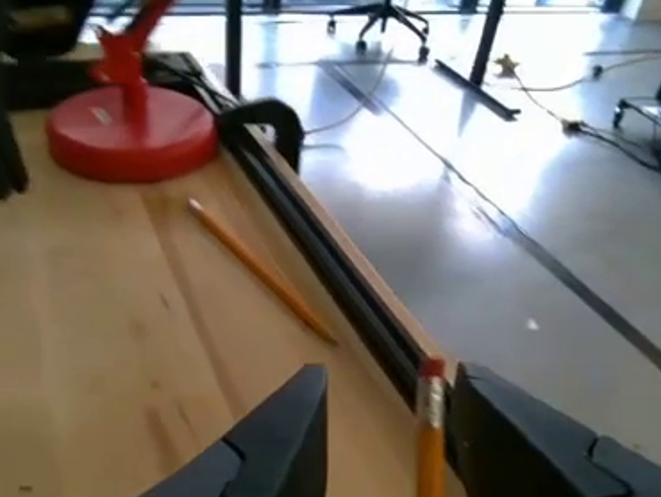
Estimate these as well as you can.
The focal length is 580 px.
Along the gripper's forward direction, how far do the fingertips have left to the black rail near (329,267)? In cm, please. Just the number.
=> 29.8
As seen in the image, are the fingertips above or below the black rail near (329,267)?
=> below
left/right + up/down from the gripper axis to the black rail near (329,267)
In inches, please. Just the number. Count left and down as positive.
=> [0.8, 3.0]
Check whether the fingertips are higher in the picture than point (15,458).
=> yes
